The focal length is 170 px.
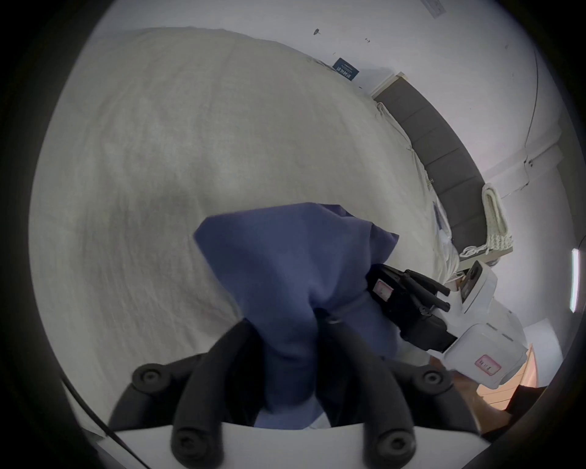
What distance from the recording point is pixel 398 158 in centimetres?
50.3

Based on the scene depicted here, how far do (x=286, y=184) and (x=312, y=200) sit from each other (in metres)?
0.035

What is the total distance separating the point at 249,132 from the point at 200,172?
85 mm

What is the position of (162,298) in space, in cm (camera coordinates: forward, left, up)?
(9.0, 8.9, -4.3)

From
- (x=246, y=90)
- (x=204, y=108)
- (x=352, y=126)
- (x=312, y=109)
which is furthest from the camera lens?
(x=352, y=126)

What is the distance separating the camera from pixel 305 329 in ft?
0.288

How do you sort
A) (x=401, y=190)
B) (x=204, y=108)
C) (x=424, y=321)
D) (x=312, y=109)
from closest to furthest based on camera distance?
(x=424, y=321) → (x=204, y=108) → (x=312, y=109) → (x=401, y=190)

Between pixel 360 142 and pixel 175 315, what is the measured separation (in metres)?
0.440

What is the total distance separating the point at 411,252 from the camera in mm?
325

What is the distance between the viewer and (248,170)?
0.161 meters

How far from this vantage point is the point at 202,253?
0.114 metres

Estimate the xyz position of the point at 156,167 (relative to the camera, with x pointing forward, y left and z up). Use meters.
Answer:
(0.110, 0.116, 0.057)

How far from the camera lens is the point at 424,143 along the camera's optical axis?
2.095 feet

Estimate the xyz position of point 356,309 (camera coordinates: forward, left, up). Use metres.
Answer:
(0.158, -0.064, -0.075)

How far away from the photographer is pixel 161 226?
103mm

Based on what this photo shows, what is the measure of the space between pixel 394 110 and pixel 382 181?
33.35 inches

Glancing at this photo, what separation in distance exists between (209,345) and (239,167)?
0.511 ft

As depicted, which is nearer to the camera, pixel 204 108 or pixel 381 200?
pixel 204 108

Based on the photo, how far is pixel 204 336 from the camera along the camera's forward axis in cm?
9.8

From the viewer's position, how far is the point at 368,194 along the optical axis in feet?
0.922

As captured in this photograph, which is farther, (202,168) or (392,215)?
(392,215)

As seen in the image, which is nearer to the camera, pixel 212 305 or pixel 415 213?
pixel 212 305

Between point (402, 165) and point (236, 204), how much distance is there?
59.7cm
